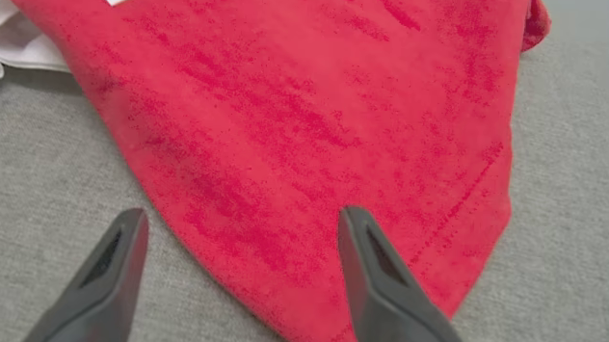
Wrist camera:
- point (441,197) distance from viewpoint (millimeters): 164
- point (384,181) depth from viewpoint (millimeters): 159
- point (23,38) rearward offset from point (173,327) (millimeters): 37
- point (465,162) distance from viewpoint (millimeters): 175
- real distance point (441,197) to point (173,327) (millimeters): 93
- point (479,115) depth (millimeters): 190
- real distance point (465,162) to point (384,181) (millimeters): 34
